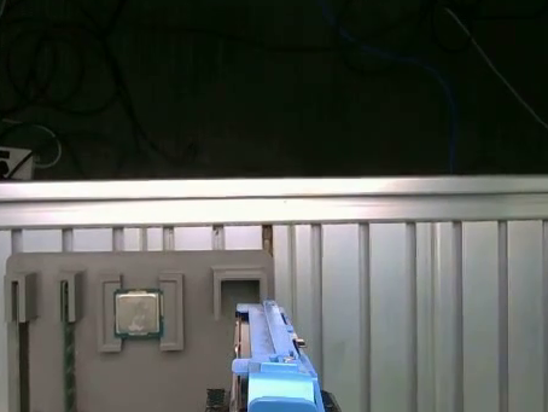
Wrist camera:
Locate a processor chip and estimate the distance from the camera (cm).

138,313, 35 cm

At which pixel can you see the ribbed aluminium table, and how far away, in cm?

464,290, 40 cm

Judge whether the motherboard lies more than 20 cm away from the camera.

Can't see any motherboard

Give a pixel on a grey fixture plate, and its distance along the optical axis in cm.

185,388, 37 cm

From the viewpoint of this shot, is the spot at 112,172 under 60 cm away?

Nope

